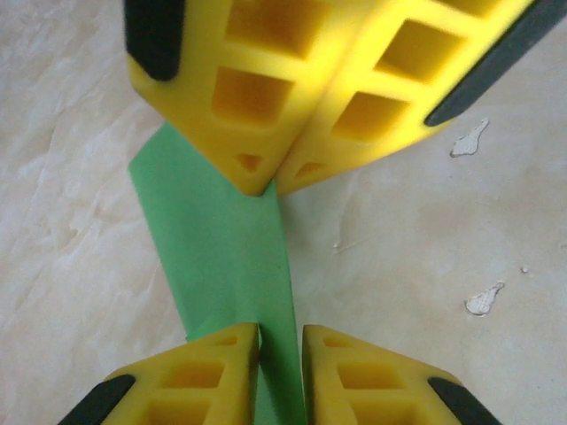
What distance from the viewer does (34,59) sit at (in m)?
0.273

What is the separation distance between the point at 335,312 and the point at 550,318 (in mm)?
58

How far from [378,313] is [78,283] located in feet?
0.454

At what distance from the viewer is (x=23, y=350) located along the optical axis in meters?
0.163

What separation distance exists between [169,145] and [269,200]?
3.56 inches

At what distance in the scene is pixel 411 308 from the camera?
106 mm

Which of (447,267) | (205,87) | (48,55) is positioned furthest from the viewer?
(48,55)

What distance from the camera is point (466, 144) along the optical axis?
0.383 ft

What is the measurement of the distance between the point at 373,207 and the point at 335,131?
0.226 feet

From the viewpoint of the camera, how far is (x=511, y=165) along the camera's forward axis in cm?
10.9

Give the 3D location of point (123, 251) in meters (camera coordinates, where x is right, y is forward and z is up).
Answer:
(-0.071, 0.161, -0.017)

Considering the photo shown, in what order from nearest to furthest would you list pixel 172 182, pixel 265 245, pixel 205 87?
1. pixel 205 87
2. pixel 265 245
3. pixel 172 182

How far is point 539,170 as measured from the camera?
105mm

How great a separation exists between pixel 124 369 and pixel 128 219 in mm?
112

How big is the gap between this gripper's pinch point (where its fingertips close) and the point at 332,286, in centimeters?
3.1

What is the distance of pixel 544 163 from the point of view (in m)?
0.105

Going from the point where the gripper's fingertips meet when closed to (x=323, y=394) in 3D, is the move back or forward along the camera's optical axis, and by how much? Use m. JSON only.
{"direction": "back", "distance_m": 0.034}

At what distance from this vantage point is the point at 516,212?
0.340 feet

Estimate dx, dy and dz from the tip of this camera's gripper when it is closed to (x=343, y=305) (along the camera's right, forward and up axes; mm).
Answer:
(21, 20, 5)

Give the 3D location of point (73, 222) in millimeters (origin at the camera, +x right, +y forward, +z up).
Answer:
(-107, 182, -4)

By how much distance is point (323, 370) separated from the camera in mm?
67

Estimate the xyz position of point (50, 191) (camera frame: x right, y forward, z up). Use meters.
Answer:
(-0.132, 0.201, 0.014)

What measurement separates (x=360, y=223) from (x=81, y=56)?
0.238m

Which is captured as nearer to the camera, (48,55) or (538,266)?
(538,266)

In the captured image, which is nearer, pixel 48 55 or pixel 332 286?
pixel 332 286

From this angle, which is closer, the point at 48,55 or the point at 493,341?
the point at 493,341

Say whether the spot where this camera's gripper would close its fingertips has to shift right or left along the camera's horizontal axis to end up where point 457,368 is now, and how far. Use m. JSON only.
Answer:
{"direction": "right", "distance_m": 0.049}
